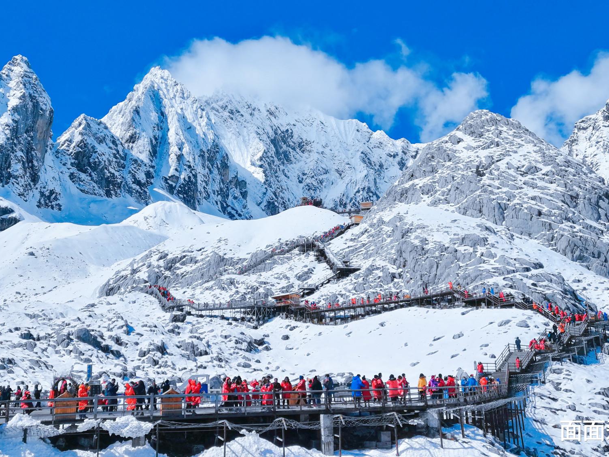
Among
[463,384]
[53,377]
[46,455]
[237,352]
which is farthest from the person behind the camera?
[237,352]

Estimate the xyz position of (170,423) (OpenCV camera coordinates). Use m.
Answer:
(-5.16, 7.50, 25.68)

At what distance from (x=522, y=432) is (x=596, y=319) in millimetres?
22720

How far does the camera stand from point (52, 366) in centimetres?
5103

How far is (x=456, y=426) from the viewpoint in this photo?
102ft

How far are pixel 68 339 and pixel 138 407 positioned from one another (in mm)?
33099

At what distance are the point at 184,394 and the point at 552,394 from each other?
2374 cm

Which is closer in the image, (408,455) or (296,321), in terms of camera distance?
(408,455)

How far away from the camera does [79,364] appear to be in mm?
52123

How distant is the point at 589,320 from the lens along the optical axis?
2125 inches

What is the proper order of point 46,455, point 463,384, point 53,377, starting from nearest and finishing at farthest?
point 46,455, point 463,384, point 53,377

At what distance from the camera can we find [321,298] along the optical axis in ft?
254

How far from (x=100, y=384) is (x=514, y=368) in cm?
2556

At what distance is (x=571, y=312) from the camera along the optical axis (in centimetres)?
6267

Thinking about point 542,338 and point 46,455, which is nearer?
point 46,455

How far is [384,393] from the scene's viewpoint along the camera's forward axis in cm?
2907

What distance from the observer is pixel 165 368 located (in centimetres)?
5474

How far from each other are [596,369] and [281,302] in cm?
3817

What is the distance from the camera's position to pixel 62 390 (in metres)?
29.8

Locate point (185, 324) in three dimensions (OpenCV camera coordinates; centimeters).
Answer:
(-1228, 994, 6912)

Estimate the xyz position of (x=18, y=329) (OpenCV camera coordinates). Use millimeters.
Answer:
(-25633, 9024, 59233)

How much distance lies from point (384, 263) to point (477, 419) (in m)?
46.3

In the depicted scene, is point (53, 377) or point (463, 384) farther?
point (53, 377)
